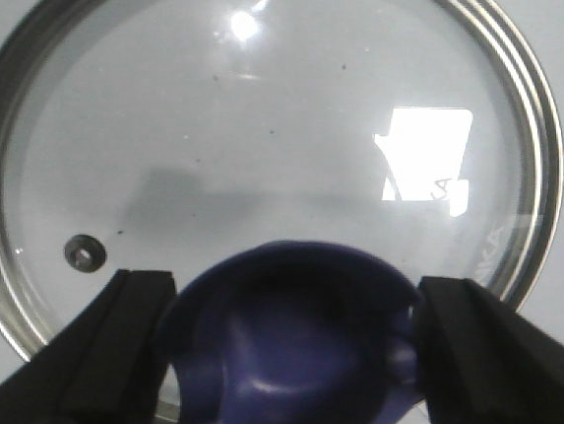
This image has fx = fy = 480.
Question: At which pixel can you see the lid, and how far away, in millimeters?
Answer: (273, 142), 138 mm

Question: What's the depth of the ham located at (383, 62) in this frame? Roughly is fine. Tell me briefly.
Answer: No ham in view, so I can't say.

